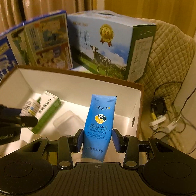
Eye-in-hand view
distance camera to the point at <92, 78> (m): 0.218
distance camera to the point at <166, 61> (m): 0.461
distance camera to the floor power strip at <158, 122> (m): 0.562
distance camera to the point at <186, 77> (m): 0.521
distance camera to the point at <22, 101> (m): 0.315
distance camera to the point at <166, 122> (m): 0.593
